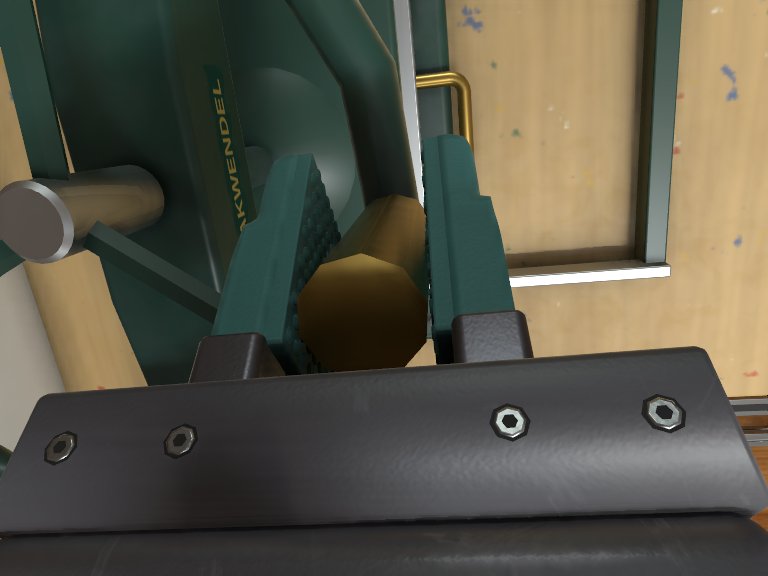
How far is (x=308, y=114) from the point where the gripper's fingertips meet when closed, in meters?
0.277

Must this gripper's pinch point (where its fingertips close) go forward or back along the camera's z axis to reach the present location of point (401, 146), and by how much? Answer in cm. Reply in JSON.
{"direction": "forward", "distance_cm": 2.1}

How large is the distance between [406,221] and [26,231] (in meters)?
0.132

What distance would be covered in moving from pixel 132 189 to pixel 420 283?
0.159 m

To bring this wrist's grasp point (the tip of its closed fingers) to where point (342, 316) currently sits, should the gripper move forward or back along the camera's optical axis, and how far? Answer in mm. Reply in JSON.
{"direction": "back", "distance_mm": 41}

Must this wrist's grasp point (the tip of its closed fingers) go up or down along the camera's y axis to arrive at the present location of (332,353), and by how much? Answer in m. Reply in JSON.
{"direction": "down", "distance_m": 0.033}

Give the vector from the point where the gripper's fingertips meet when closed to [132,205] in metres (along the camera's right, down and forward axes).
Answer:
(-0.098, -0.011, 0.069)

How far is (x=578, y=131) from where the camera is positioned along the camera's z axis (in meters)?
0.474

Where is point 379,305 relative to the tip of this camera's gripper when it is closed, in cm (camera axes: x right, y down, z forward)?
(0.0, 2.4, -4.2)

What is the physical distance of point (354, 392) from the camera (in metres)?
0.068

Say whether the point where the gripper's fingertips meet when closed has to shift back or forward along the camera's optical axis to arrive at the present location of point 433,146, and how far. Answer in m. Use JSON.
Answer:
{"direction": "back", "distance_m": 0.019}

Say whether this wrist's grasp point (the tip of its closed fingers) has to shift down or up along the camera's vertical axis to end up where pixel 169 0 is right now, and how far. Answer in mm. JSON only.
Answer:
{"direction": "up", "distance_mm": 97}

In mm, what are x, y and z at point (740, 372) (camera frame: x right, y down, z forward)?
(376, 89, 533)

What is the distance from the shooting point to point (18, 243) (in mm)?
168

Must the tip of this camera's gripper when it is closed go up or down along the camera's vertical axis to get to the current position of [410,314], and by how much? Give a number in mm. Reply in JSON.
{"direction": "down", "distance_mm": 26}

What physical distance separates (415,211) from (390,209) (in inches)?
0.44

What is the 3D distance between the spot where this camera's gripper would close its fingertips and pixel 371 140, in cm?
2.9

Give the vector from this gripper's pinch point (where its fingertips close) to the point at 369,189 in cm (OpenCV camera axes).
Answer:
(-0.4, -0.9, 2.5)

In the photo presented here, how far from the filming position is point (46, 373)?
1.950 feet

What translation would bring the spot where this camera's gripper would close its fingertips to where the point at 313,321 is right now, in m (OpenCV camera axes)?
(-0.012, 0.027, -0.040)
